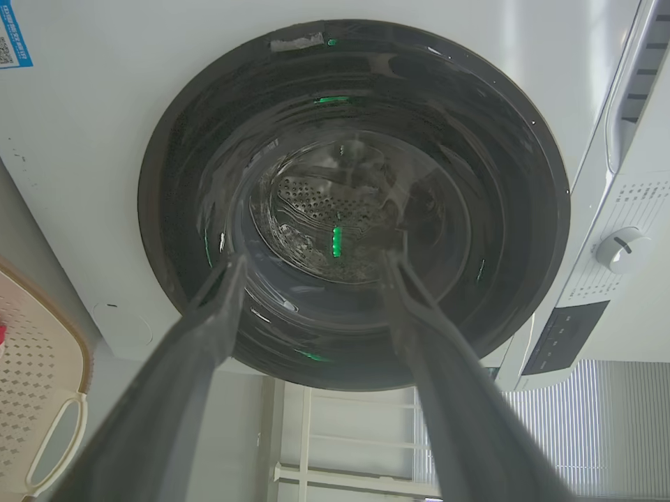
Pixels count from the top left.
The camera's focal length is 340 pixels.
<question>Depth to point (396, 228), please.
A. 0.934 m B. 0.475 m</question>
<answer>B</answer>
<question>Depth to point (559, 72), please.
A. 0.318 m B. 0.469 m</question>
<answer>A</answer>
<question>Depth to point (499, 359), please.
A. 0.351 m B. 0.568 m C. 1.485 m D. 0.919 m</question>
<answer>B</answer>
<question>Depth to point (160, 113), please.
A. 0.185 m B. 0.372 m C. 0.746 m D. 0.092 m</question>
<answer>B</answer>
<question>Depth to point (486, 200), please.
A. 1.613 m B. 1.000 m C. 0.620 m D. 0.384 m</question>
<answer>D</answer>
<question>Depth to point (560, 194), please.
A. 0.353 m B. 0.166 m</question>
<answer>A</answer>
